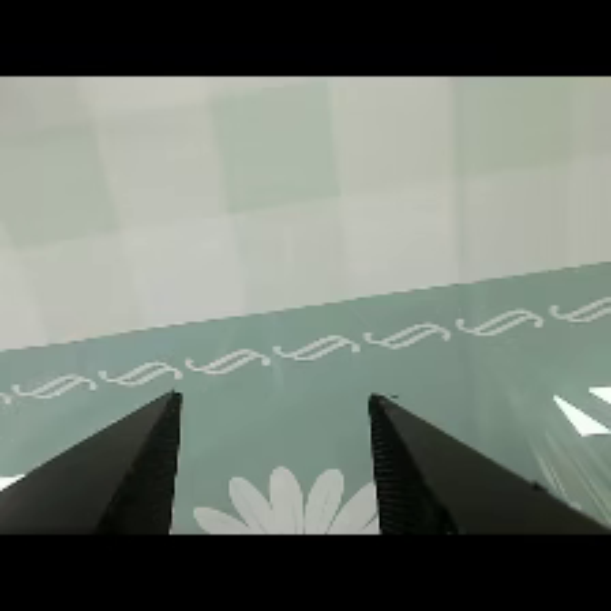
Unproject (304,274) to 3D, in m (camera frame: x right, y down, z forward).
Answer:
(0.007, -0.015, 0.241)

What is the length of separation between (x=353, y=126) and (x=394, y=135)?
0.014 metres

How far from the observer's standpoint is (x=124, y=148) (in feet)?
0.730

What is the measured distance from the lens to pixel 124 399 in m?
0.263

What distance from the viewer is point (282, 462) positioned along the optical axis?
275 millimetres

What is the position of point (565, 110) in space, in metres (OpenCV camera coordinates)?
(0.093, -0.068, 0.216)

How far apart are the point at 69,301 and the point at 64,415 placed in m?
0.051

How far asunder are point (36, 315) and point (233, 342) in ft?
0.246

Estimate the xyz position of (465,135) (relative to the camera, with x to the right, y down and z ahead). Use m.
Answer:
(0.061, -0.061, 0.220)

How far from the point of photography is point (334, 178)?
0.226 metres

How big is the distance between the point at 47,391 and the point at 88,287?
50mm

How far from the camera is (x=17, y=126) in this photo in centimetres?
22.0

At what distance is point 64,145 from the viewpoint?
0.729ft

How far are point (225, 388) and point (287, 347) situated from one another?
0.031 meters

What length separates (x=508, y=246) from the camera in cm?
23.6

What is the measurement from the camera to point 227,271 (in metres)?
0.240

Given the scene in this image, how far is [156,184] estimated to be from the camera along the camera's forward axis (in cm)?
22.7

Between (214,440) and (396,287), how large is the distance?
3.86 inches
